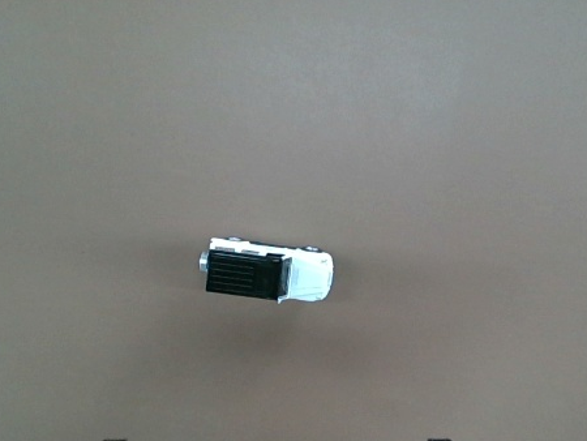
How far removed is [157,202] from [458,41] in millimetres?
339

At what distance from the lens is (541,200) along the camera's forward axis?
512 mm

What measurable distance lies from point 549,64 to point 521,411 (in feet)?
1.210

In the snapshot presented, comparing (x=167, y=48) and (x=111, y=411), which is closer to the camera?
(x=167, y=48)

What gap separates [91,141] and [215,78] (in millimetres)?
141

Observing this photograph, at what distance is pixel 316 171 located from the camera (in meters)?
0.517

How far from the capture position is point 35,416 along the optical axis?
22.13 inches

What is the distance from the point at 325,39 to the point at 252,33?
0.232 ft

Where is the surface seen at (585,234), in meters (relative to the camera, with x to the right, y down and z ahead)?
(0.304, 0.014, 0.514)

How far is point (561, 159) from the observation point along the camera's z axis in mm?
506

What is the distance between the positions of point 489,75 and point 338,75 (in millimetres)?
148

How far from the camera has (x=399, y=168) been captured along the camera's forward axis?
20.22 inches

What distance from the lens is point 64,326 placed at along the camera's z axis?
0.548 meters

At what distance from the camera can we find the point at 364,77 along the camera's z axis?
504mm

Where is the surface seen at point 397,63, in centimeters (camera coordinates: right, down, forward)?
(10.1, -15.2, 50.1)

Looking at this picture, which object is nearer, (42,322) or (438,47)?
(438,47)

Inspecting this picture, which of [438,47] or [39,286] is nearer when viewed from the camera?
[438,47]

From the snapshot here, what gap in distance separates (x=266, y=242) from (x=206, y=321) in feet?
0.359

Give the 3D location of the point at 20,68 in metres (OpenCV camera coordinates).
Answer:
(-0.268, -0.149, 0.515)

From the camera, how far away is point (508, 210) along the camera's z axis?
515 millimetres

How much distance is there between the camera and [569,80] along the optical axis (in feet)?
1.629
